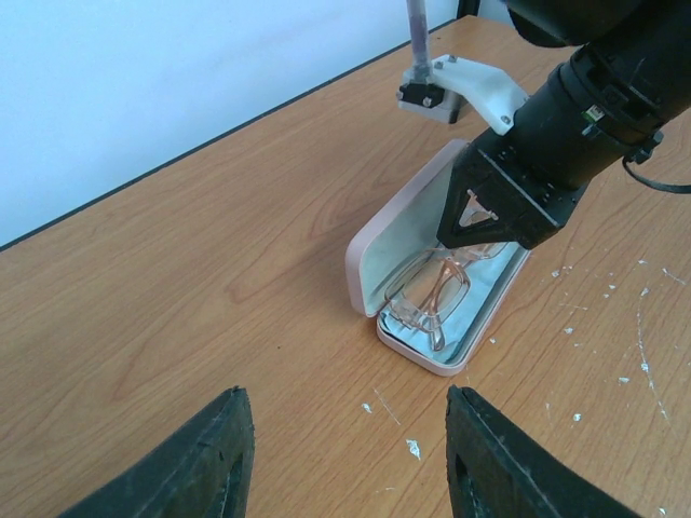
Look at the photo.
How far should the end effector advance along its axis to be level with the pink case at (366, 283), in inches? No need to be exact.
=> roughly 7 inches
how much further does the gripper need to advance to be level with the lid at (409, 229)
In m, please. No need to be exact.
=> roughly 0.21 metres
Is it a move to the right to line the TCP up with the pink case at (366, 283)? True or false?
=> true
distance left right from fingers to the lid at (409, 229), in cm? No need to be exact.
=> 4 centimetres to the right
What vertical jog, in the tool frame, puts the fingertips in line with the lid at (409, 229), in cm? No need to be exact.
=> 4 centimetres down
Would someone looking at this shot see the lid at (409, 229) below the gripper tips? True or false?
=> false
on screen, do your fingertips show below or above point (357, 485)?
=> above
